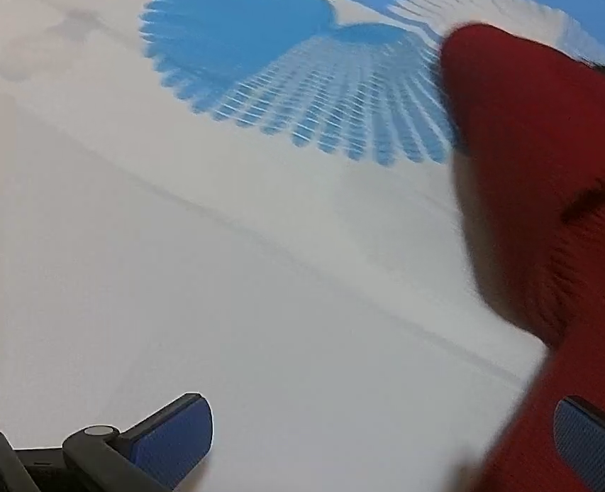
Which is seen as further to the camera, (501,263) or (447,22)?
(447,22)

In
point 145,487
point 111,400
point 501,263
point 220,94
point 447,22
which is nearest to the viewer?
point 145,487

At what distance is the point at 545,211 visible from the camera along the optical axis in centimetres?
22.6

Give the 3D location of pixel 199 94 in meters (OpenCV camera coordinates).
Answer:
(-0.059, -0.083, 0.283)

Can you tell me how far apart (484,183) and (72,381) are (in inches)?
8.22

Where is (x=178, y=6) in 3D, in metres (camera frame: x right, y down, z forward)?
(-0.089, -0.161, 0.327)

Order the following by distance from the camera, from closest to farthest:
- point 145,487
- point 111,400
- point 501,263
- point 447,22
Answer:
point 145,487 < point 111,400 < point 501,263 < point 447,22

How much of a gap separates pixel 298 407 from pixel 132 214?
114 mm

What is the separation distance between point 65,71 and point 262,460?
0.24m

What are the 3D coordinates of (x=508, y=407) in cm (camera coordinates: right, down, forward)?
(8.7, 7.0, 20.9)

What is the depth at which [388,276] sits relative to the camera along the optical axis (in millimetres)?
237

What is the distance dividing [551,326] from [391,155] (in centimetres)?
12.2

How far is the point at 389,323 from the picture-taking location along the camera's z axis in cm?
22.4

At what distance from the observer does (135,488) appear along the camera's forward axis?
7.7 cm

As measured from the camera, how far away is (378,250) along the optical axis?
0.798 ft

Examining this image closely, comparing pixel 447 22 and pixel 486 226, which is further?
pixel 447 22

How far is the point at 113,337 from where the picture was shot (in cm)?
20.4

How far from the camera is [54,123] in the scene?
0.851ft

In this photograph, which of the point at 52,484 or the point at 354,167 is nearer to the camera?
the point at 52,484

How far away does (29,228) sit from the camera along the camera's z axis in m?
0.23

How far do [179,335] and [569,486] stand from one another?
0.535 ft

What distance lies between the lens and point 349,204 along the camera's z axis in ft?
0.84

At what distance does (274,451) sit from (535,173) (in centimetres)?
17.1
